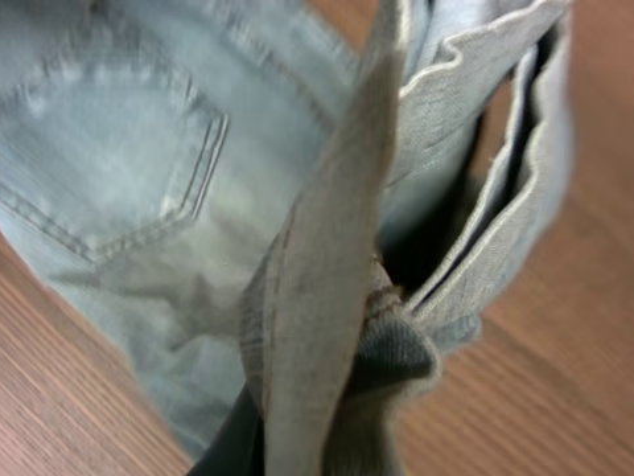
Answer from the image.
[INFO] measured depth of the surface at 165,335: 252 millimeters.
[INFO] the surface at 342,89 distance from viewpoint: 280 millimeters.
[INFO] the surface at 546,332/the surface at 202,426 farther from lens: The surface at 546,332.
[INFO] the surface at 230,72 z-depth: 262 millimeters.
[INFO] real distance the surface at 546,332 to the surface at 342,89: 212 millimeters.
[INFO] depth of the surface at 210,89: 257 millimeters.
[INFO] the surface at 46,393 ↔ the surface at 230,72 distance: 224 millimeters.
